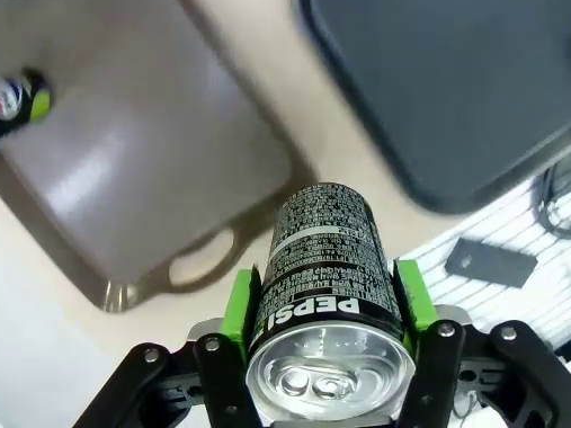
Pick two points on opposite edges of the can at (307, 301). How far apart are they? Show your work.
Actual size ≈ 4.1 cm
Edges: (259, 303), (395, 300)
Size in pixels = √((395 - 259)² + (303 - 300)²) = 136 px
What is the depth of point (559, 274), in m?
0.61
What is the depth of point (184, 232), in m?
0.37
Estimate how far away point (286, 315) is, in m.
0.10
